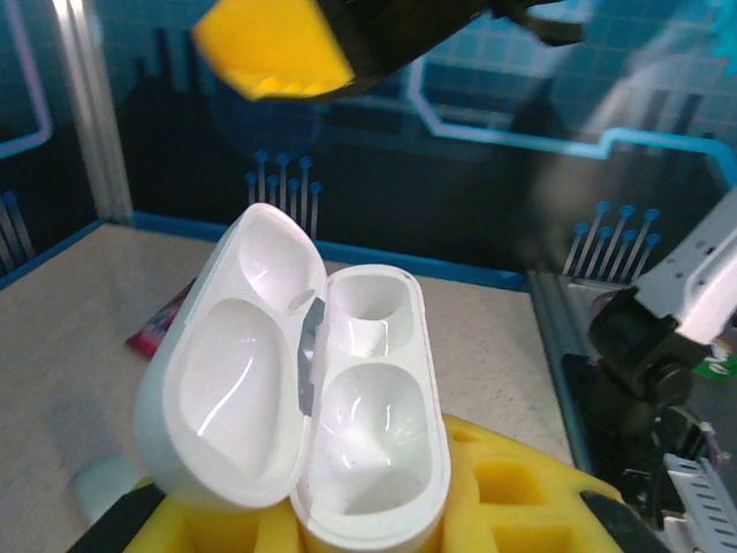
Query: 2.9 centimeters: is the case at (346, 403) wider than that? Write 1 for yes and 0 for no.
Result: 1
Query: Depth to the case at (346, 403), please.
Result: The camera is 0.07 meters from the case at (346, 403).
